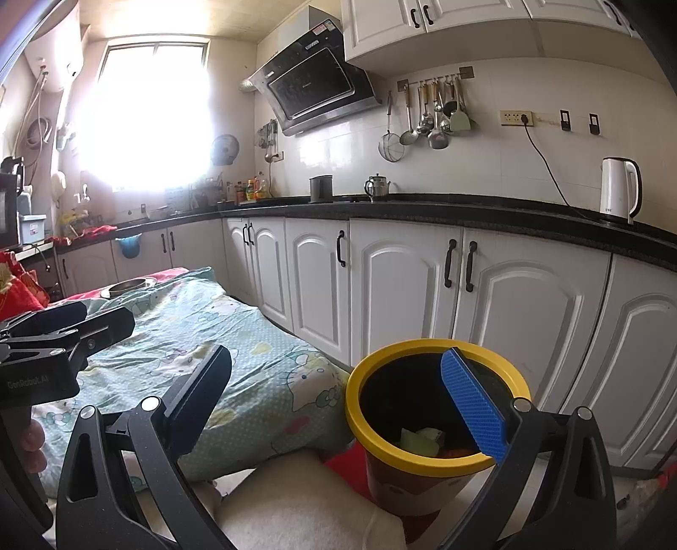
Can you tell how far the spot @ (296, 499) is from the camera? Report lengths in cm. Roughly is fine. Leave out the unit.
19
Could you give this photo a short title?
Gripper in a Sunlit Kitchen
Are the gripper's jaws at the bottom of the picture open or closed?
The gripper is open, with its two jaws spread wide apart.
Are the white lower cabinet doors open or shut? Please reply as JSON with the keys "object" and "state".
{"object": "white lower cabinet doors", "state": "shut"}
